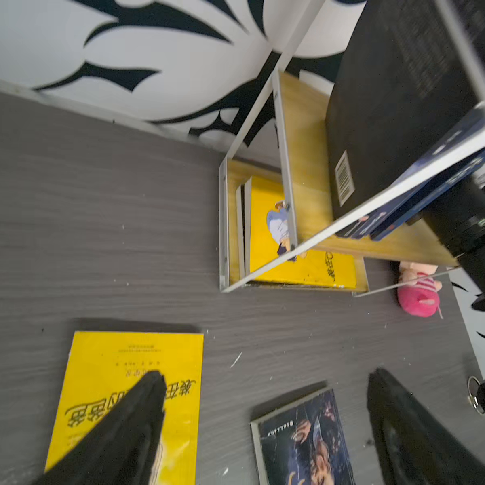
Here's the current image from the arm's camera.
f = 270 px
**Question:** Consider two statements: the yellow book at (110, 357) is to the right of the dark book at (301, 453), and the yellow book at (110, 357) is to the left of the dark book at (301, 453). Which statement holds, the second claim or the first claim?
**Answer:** The second claim

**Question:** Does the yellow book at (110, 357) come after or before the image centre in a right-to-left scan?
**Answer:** After

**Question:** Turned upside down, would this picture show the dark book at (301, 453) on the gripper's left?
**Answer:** Yes

